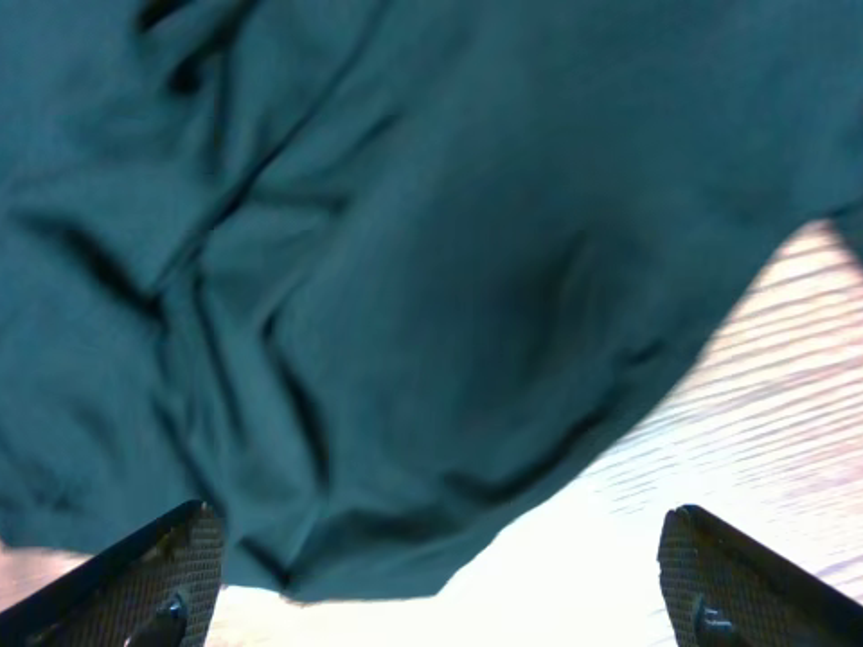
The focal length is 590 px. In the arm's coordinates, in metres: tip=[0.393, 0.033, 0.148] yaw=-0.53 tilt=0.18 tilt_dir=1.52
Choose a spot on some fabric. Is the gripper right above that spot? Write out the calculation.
Fabric: at (319, 250)
Going straight down, the gripper lands at: (471, 305)
Error right in the image ≈ -0.065 m
Error up in the image ≈ 0.021 m
Image right, in the arm's axes = (cos(yaw), sin(yaw)) = (cos(-0.53), sin(-0.53)) = (0.863, -0.506)
Image up, in the arm's axes = (-sin(yaw), cos(yaw)) = (0.506, 0.863)
Move = error right * image right + error up * image up = -0.065 * (0.863, -0.506) + 0.021 * (0.506, 0.863) = (-0.045, 0.051) m
Goal = tip + move = (0.393, 0.033) + (-0.045, 0.051) = (0.348, 0.084) m
Length of the move = sqrt((-0.045)^2 + 0.051^2) = 0.068 m
Lined up (within 0.02 m)? 0.068 >= 0.02, so no
